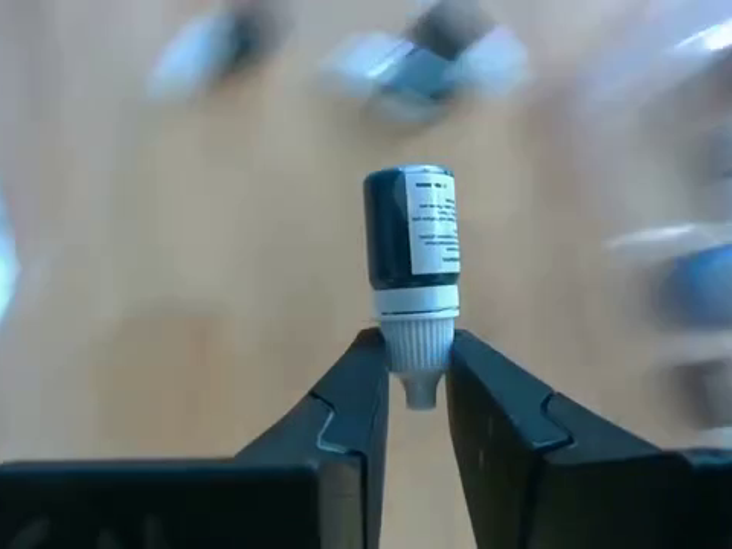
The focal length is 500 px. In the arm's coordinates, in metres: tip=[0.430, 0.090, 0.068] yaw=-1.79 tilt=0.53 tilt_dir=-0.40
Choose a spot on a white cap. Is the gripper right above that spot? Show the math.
White cap: at (417, 311)
Where the gripper would land: (427, 357)
Offset right in the image ≈ -0.005 m
Offset up in the image ≈ 0.009 m
Image right, in the arm's axes = (cos(yaw), sin(yaw)) = (cos(-1.79), sin(-1.79)) = (-0.217, -0.976)
Image up, in the arm's axes = (-sin(yaw), cos(yaw)) = (0.976, -0.217)
Move = offset right × image right + offset up × image up = -0.005 × (-0.217, -0.976) + 0.009 × (0.976, -0.217) = (0.010, 0.003) m
Goal = tip + move = (0.430, 0.090) + (0.010, 0.003) = (0.440, 0.093) m
Length of the move = √(0.010² + 0.003²) = 0.010 m
Lined up (within 0.02 m)? 0.010 < 0.02, so yes
